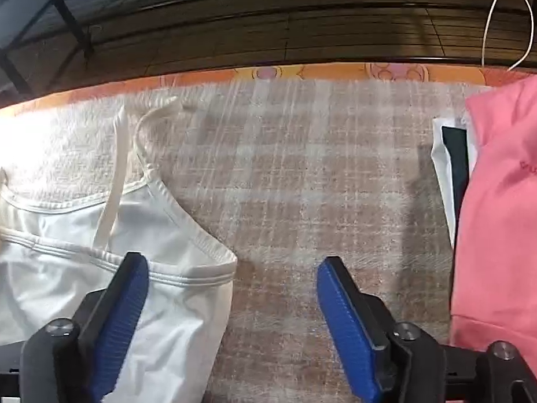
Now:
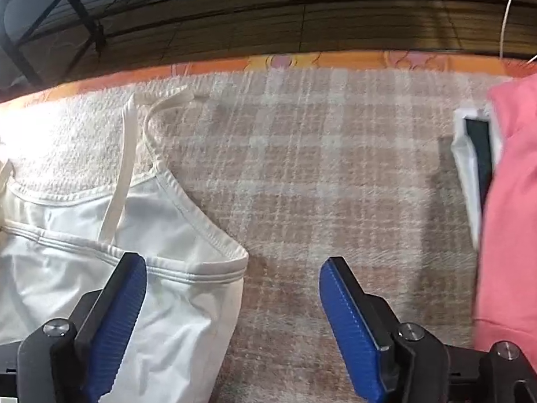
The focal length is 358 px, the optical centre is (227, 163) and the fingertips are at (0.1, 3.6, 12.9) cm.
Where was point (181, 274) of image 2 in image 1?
[175, 278]
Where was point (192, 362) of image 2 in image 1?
[186, 361]
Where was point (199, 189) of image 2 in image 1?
[189, 197]
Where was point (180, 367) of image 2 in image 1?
[174, 367]
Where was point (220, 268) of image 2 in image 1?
[211, 271]
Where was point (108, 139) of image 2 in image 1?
[99, 148]
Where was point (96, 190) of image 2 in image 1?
[89, 198]
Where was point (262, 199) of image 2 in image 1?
[249, 206]
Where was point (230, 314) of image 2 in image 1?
[221, 315]
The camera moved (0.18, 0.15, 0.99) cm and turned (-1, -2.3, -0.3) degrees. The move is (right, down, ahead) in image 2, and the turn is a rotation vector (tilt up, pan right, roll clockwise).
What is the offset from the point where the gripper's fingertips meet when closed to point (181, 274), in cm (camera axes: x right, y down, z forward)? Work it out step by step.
Same point in image 1: (175, 278)
Lens distortion: small
Without the rotation = (175, 278) rotated by (1, 2.3, 0.3) degrees = (189, 270)
Disparity in x = 189 - 181 = 8 px, too small to triangulate
Estimated depth: about 16.1 cm
Right of the camera: about -2.1 cm
Down from the camera: about 5.2 cm
Offset = (right, down, depth) - fingertips = (-2.1, 5.2, 16.1) - (0.1, 3.6, 12.9) = (-2.2, 1.6, 3.2) cm
Between the fingers? no
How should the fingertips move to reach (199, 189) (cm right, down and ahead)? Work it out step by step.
Same point in image 1: (189, 197)
Lens distortion: small
Without the rotation = (189, 197) rotated by (1, 2.3, 0.3) degrees = (203, 190)
Disparity in x = 203 - 199 = 4 px, too small to triangulate
Estimated depth: about 21.7 cm
Right of the camera = (x - centre x) * depth / focal length = (199 - 227) * 21.7 / 358 = -1.7 cm
Down from the camera = (y - centre y) * depth / focal length = (189 - 163) * 21.7 / 358 = 1.6 cm
Offset = (right, down, depth) - fingertips = (-1.7, 1.6, 21.7) - (0.1, 3.6, 12.9) = (-1.8, -2.0, 8.8) cm
Between the fingers? no
